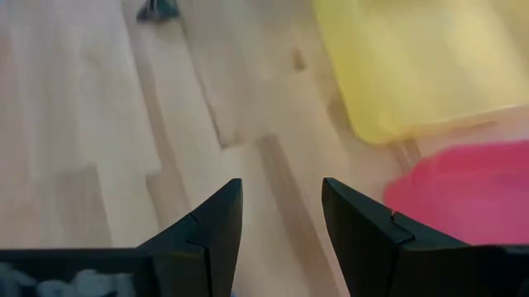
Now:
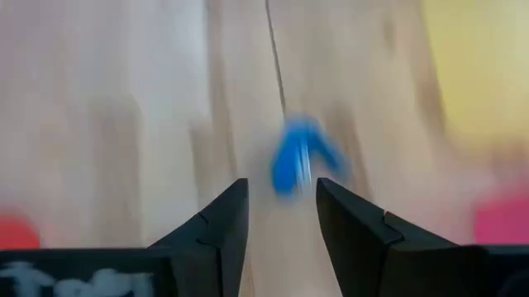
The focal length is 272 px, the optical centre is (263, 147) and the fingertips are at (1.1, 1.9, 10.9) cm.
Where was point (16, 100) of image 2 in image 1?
out of view
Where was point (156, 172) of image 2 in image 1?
[120, 217]
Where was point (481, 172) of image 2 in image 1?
[385, 165]
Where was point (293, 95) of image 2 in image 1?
[227, 130]
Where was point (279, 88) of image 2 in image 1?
[214, 127]
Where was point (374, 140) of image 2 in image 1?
[299, 158]
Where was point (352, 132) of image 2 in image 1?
[281, 155]
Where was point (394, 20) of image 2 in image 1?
[299, 47]
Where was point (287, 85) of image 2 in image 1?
[220, 123]
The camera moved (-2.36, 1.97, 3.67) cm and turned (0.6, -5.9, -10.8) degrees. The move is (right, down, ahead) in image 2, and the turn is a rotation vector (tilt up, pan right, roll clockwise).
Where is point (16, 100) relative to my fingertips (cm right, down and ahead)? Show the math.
Match in image 1: out of view, so can't triangulate
Estimated depth ~ 16.9 cm
Right of the camera ~ -15.6 cm
Down from the camera ~ -3.0 cm
Offset = (right, down, depth) - fingertips = (-15.6, -3.0, 16.9) - (1.1, 1.9, 10.9) = (-16.7, -4.9, 6.0) cm
Is that point where the fingertips would close? no
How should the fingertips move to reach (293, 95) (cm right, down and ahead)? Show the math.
Match in image 1: (227, 130)
Lens distortion: small
With the camera's turn undone = (227, 130) rotated by (-0.6, 5.9, 10.8) degrees = (259, 129)
Disparity in x = 259 - 293 = -34 px
Pixels from centre = 259 - 263 = -4 px
Depth = (focal length * move right - pixels from centre * move ahead) / disparity = (272 * (-2.36) - (-4) * 3.67) / (-34) = (-641.92 - (-14.68)) / (-34) = -627.24 / (-34) = 18.4 cm
Right of the camera = (x - centre x) * depth / focal length = (293 - 263) * 18.4 / 272 = 2.0 cm
Down from the camera = (y - centre y) * depth / focal length = (95 - 147) * 18.4 / 272 = -3.5 cm
Offset = (right, down, depth) - fingertips = (2.0, -3.5, 18.4) - (1.1, 1.9, 10.9) = (0.9, -5.4, 7.5) cm
Is that point where the fingertips would close? no
